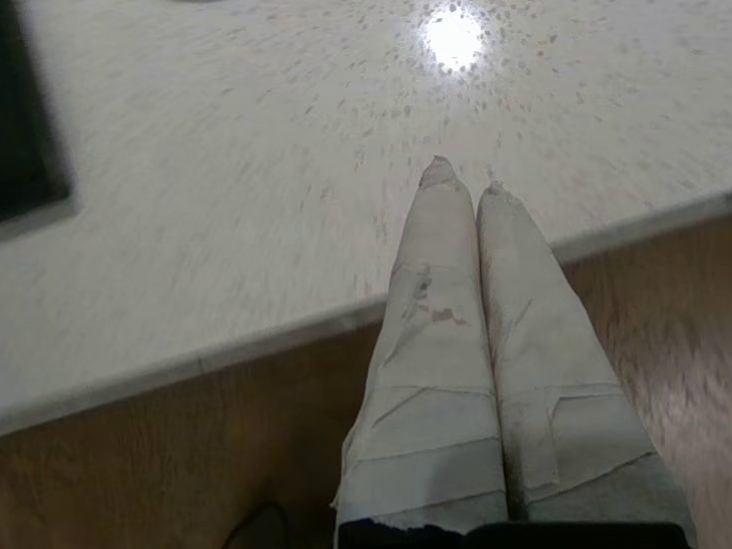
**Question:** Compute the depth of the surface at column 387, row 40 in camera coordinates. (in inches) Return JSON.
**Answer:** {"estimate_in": 12.9}

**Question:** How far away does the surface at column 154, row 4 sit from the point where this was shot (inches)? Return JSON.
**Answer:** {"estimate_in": 14.1}

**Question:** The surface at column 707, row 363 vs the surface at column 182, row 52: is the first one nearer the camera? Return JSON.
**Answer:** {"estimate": false}

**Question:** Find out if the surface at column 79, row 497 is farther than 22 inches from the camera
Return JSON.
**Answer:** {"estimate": true}

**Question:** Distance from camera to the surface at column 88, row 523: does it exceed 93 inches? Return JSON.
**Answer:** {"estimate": false}

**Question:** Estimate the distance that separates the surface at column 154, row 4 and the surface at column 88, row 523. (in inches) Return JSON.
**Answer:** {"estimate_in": 46.9}

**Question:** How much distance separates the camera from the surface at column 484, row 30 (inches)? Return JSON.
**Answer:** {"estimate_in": 12.5}

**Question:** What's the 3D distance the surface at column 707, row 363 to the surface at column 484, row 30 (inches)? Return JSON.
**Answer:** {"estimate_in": 38.4}

